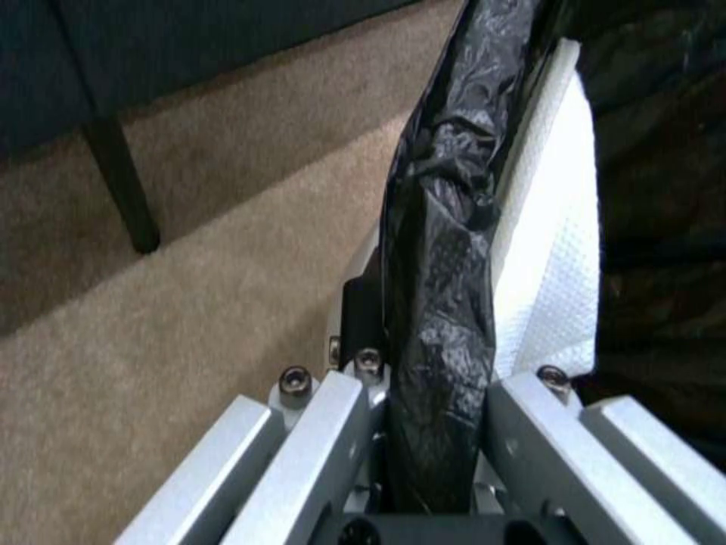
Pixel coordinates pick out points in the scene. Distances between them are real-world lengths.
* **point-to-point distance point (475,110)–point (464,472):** 7.5 cm
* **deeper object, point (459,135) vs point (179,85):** Point (179,85)
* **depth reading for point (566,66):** 13.4 cm
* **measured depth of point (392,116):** 57.3 cm
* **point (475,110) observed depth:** 10.7 cm
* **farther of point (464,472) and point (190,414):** Point (190,414)
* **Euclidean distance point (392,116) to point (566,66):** 45.8 cm
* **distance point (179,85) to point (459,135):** 21.7 cm
